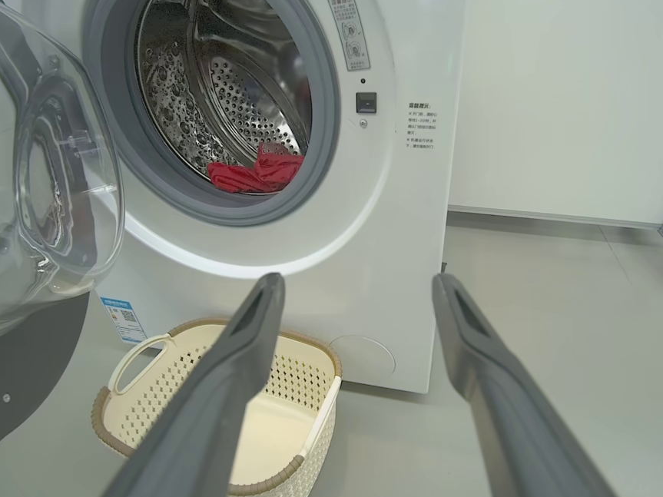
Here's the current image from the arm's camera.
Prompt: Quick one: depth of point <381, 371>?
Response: The camera is 559 mm from point <381, 371>.

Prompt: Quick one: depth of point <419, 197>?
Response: The camera is 400 mm from point <419, 197>.

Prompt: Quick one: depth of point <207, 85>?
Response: The camera is 736 mm from point <207, 85>.

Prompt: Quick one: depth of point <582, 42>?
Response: The camera is 748 mm from point <582, 42>.

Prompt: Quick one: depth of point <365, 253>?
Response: The camera is 455 mm from point <365, 253>.

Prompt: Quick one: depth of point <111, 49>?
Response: The camera is 441 mm from point <111, 49>.

